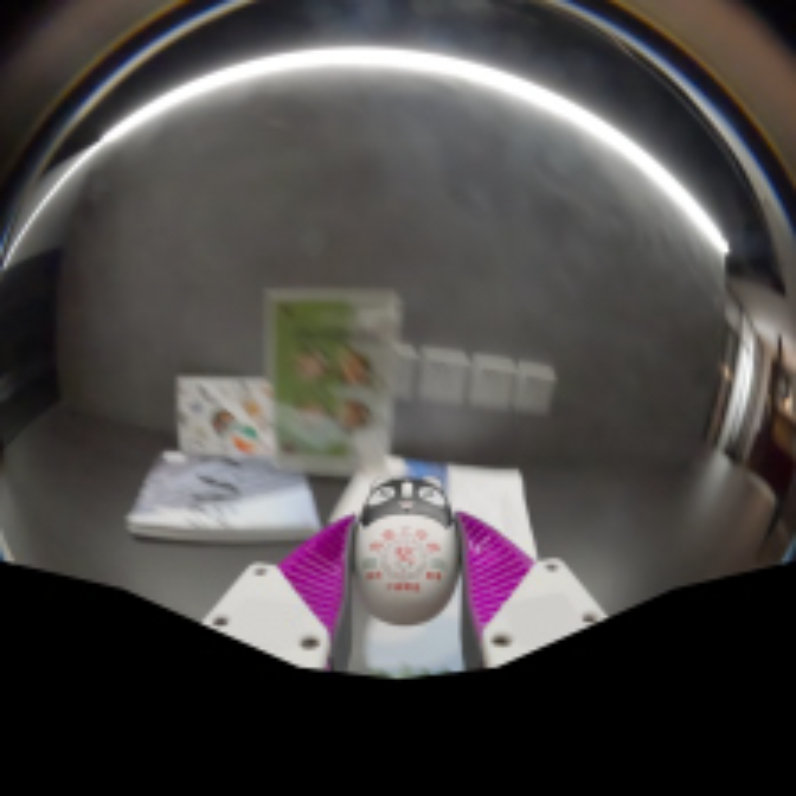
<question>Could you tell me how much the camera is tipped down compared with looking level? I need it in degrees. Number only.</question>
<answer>18</answer>
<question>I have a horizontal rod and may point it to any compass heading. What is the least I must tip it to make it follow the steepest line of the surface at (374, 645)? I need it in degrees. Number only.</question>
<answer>2</answer>
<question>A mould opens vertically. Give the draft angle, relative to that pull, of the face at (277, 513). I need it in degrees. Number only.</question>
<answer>89</answer>
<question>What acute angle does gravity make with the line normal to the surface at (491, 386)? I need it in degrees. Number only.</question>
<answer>89</answer>
